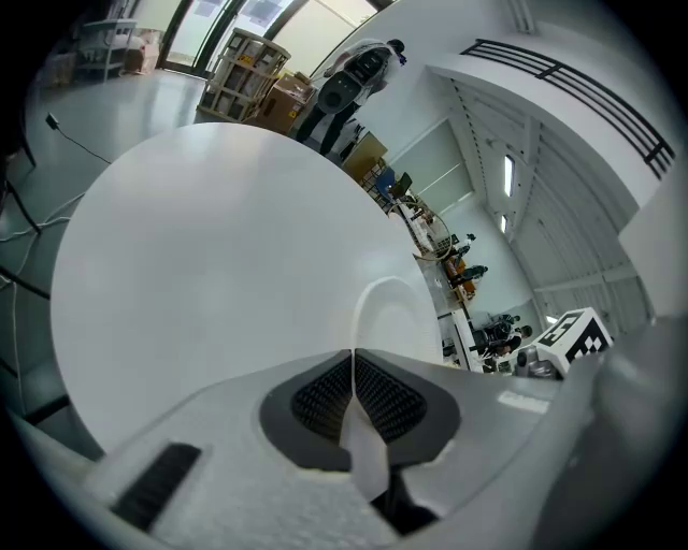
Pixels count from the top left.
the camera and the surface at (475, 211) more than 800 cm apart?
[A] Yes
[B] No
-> [B]
